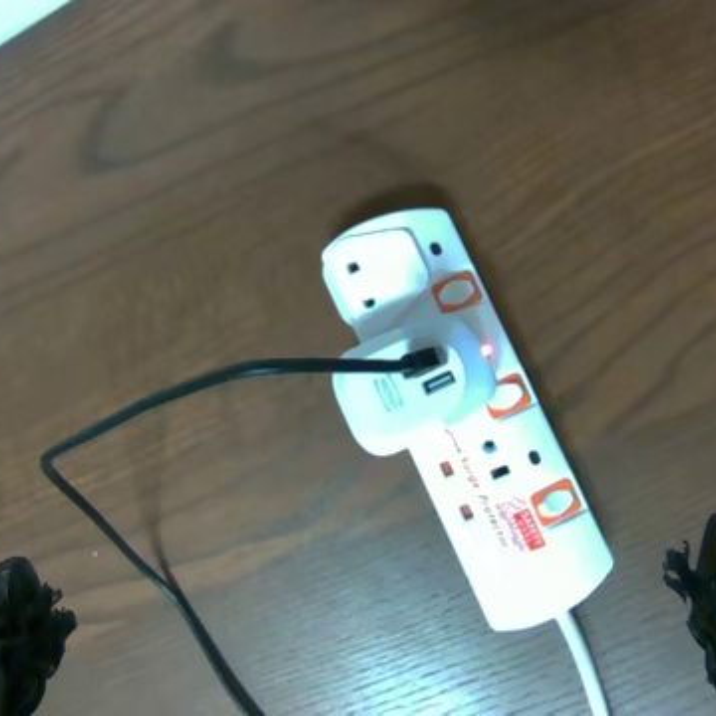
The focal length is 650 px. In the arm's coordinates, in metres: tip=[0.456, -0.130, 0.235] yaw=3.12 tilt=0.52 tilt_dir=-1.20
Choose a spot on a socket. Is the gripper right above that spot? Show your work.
Socket: pixel (462, 430)
Spot straight below the gripper: (446, 452)
Offset right in the image ≈ 0.008 m
Offset up in the image ≈ 0.011 m
Image right, in the arm's axes = (cos(yaw), sin(yaw)) = (cos(3.12), sin(3.12)) = (-1.000, 0.022)
Image up, in the arm's axes = (-sin(yaw), cos(yaw)) = (-0.022, -1.000)
Move = offset right · image right + offset up · image up = 0.008 · (-1.000, 0.022) + 0.011 · (-0.022, -1.000) = (-0.008, -0.011) m
Target = tip + move = (0.456, -0.130) + (-0.008, -0.011) = (0.448, -0.141) m
Distance to move = √((-0.008)² + (-0.011)²) = 0.014 m
Lined up (within 0.02 m)? 0.014 < 0.02, so yes
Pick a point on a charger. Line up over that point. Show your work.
Charger: pixel (400, 400)
Spot straight below the gripper: (446, 452)
Offset right in the image ≈ -0.018 m
Offset up in the image ≈ 0.025 m
Image right, in the arm's axes = (cos(yaw), sin(yaw)) = (cos(3.12), sin(3.12)) = (-1.000, 0.022)
Image up, in the arm's axes = (-sin(yaw), cos(yaw)) = (-0.022, -1.000)
Move = offset right · image right + offset up · image up = -0.018 · (-1.000, 0.022) + 0.025 · (-0.022, -1.000) = (0.017, -0.025) m
Target = tip + move = (0.456, -0.130) + (0.017, -0.025) = (0.473, -0.155) m
Distance to move = √(0.017² + (-0.025)²) = 0.030 m
Lined up before the move (within 0.02 m)? 0.030 ≥ 0.02, so no
